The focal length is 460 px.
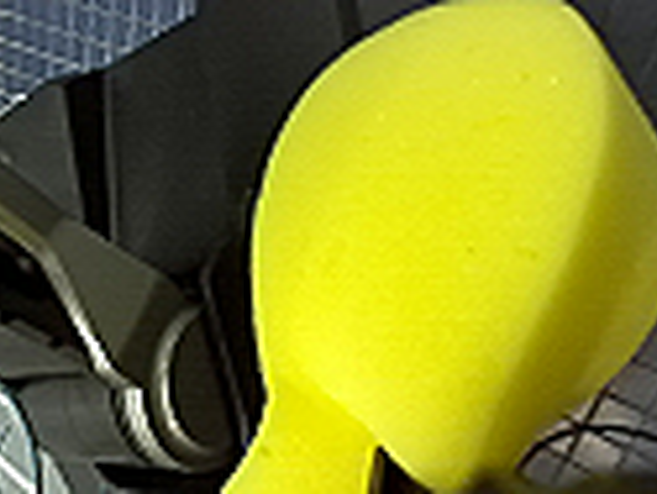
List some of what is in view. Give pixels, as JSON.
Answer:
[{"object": "bright yellow sponge", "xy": [470, 249]}]

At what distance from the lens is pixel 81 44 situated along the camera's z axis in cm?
81.7

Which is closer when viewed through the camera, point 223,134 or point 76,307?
point 76,307

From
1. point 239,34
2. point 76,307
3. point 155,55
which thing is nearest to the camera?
point 76,307

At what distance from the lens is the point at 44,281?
11.32 inches

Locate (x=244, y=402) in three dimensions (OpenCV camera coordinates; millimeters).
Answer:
(-60, 111, 330)

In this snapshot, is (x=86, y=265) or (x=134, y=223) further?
(x=134, y=223)

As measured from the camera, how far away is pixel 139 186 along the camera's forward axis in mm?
481

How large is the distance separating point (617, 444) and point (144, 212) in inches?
23.92

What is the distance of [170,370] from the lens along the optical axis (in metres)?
0.30

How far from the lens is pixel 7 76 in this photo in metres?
0.94

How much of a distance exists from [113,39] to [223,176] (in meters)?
0.52

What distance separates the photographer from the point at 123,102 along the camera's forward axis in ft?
1.62

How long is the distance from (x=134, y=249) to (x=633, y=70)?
21.56 inches

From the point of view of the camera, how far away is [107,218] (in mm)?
496

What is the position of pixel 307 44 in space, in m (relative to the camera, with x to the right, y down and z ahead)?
(-0.015, -0.150, 0.342)

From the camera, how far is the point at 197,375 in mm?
320

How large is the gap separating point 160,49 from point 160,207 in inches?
6.26
